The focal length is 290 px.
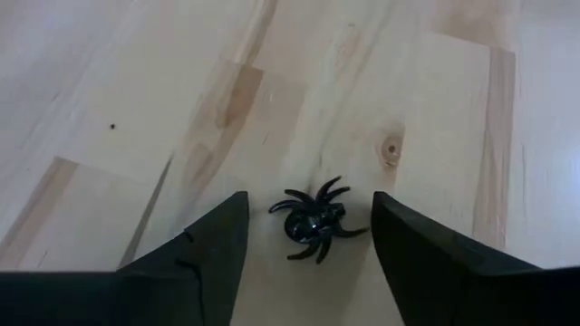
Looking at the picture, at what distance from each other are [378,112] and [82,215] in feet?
0.386

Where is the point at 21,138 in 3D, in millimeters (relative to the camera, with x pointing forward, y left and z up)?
(111, 101, 9)

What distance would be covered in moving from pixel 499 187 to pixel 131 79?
6.02 inches

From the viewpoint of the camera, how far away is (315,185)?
109 mm

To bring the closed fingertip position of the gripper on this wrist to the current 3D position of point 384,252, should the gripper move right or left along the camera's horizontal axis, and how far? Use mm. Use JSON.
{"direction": "right", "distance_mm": 21}

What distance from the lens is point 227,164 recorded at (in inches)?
4.36

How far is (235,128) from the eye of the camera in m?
0.116

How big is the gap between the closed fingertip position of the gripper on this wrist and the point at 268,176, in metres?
0.021

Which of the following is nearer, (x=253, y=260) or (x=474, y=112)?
(x=253, y=260)

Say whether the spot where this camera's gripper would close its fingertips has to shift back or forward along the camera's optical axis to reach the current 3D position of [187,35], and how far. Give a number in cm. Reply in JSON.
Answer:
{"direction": "forward", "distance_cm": 1.9}

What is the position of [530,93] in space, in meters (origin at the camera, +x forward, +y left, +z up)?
(0.126, -0.106, 0.029)

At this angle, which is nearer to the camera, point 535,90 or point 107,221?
point 107,221

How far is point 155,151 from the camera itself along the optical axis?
11.1 centimetres

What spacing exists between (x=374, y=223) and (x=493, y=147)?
2.43 inches

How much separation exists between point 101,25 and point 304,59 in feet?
0.300

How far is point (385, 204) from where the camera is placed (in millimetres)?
95

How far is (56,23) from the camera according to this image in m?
0.128

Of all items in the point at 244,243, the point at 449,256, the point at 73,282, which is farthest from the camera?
the point at 244,243

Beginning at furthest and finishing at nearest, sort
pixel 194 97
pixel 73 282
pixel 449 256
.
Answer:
pixel 194 97 > pixel 449 256 > pixel 73 282

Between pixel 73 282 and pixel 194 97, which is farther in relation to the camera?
pixel 194 97

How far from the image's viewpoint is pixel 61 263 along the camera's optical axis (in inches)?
3.85

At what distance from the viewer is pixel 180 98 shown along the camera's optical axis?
11.9 centimetres

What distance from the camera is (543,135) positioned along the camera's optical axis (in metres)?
0.120

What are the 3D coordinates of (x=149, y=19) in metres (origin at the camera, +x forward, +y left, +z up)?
(0.131, 0.061, 0.064)

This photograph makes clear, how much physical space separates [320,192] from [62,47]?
125 mm

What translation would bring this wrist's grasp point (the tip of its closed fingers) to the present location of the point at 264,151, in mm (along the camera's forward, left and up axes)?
(4, 19, 22)
